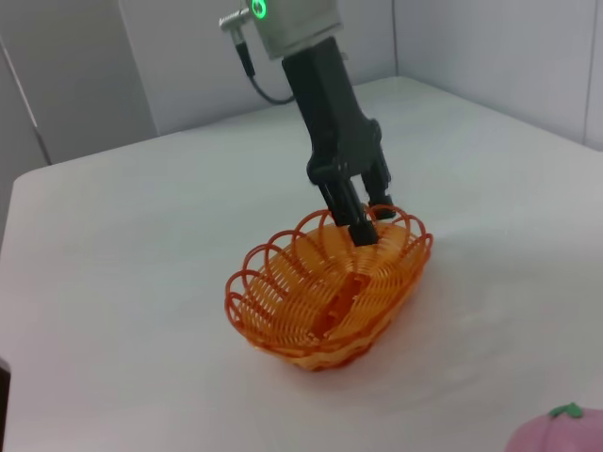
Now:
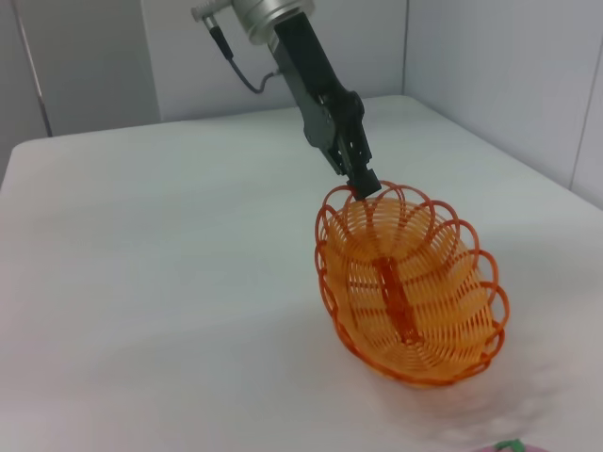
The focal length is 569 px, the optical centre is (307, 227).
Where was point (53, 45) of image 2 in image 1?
[40, 74]
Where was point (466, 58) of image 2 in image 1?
[457, 27]
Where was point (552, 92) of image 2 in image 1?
[551, 48]
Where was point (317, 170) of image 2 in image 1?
hidden
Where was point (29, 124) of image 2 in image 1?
[27, 156]
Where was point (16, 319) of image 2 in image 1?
[36, 349]
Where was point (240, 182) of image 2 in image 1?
[245, 183]
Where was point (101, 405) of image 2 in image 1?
[132, 424]
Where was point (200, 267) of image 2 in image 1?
[215, 273]
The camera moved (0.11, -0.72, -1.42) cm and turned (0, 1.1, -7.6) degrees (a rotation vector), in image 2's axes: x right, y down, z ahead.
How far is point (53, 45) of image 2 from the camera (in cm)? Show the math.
Match in image 1: (40, 74)
Lens distortion: small
Without the rotation = (40, 74) rotated by (0, -1.1, 7.6) degrees = (49, 38)
Disparity in y = 38 - 45 = -7 px, too small to triangulate
Depth ≈ 97.6 cm
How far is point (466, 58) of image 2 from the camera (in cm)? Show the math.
Match in image 1: (457, 27)
Lens distortion: small
Without the rotation = (457, 27) rotated by (0, -1.1, 7.6) degrees = (470, 49)
Disparity in y = 49 - 58 = -9 px, too small to triangulate
Depth ≈ 77.7 cm
